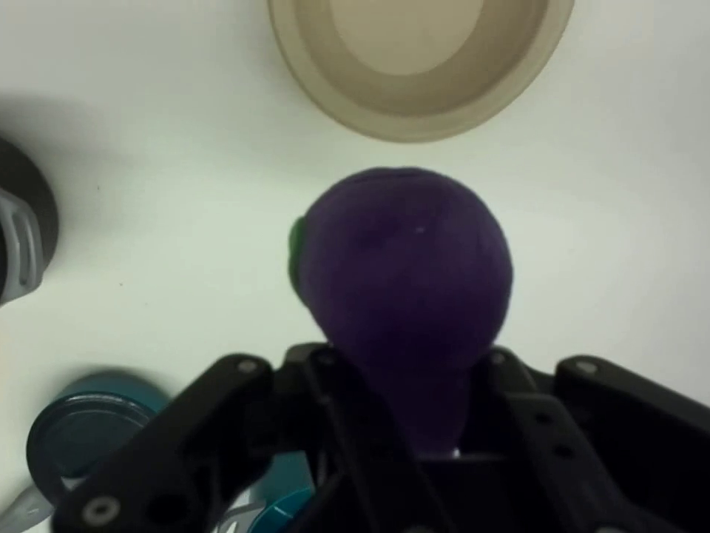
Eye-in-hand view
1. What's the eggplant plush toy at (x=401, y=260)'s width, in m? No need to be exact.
About 0.05 m
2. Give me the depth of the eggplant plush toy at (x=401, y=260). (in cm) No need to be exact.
About 12 cm
